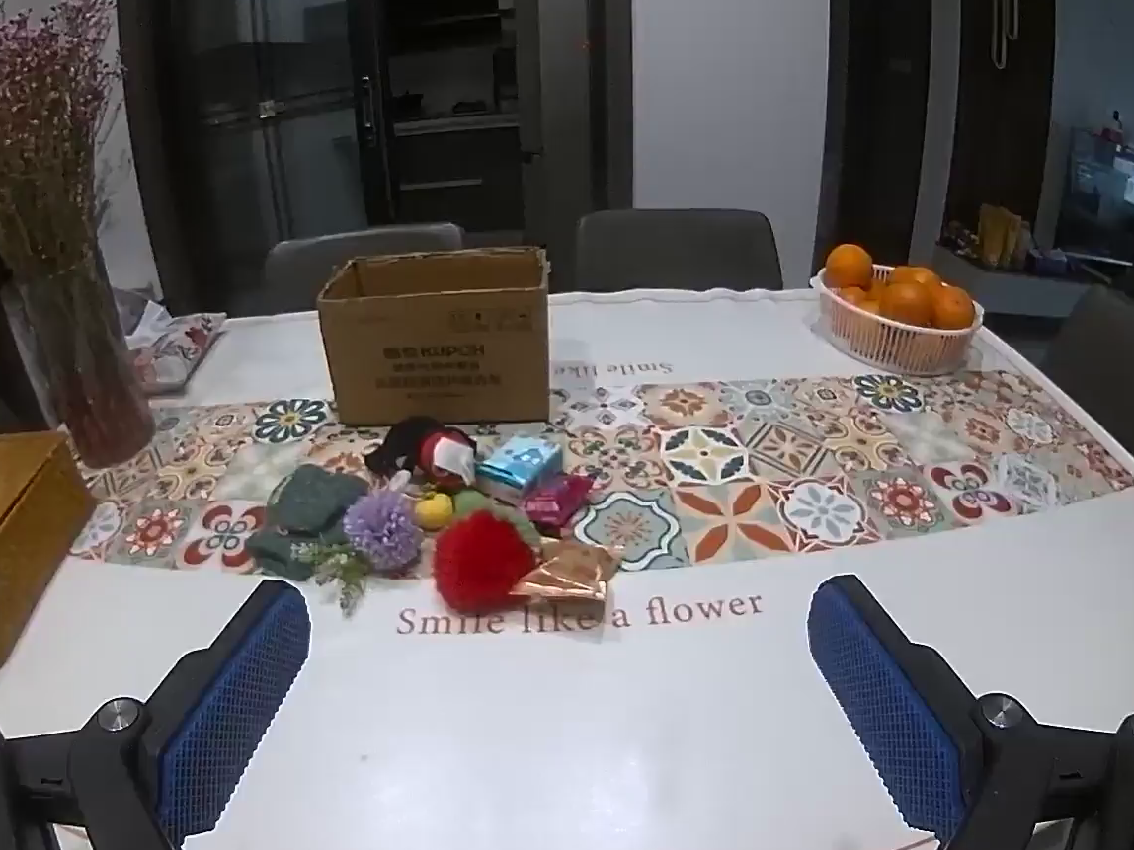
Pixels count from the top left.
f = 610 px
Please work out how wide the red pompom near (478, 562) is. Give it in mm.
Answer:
66
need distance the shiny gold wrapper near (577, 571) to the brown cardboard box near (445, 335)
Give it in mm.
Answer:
275
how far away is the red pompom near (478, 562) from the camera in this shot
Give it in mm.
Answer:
417
